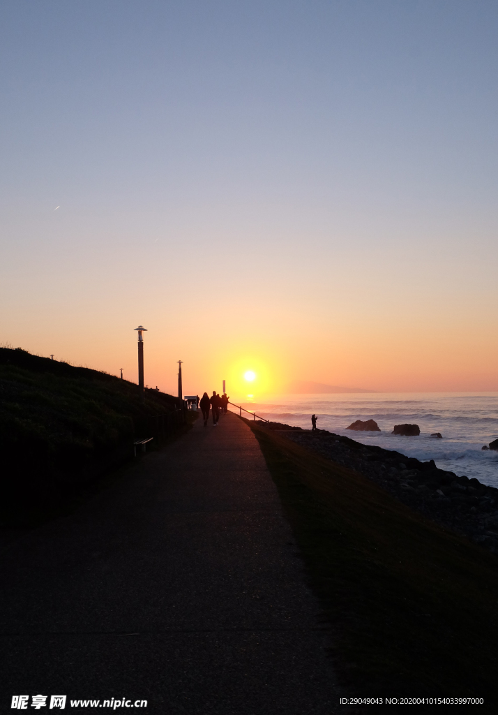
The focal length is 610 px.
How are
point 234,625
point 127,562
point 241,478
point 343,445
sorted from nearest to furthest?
1. point 234,625
2. point 127,562
3. point 241,478
4. point 343,445

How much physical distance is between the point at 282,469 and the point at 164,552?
308 inches

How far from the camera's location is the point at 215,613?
18.2 feet

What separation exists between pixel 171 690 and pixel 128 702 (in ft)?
0.94

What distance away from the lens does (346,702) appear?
3.97 m

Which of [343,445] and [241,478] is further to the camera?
[343,445]

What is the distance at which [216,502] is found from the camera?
10883mm

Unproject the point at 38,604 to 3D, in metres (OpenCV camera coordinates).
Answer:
(-2.02, 2.37, 5.89)

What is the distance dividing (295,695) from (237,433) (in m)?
23.1

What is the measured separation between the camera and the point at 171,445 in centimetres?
2150

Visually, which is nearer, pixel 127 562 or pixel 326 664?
pixel 326 664

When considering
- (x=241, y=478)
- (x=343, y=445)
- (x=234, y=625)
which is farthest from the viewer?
(x=343, y=445)

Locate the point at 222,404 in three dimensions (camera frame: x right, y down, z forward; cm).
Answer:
(-208, 375, 4878)

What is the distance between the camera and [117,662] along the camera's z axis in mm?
4516

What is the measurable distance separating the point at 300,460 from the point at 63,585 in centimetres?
1373

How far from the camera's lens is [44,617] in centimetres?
551

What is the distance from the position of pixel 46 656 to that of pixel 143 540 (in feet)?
12.1

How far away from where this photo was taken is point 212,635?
16.5 ft

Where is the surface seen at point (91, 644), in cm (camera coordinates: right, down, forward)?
(-125, 228, 486)

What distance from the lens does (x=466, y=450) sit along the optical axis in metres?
51.4

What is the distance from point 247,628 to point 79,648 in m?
1.38

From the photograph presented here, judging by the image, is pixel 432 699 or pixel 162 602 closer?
pixel 432 699

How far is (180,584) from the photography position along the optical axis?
6402 millimetres
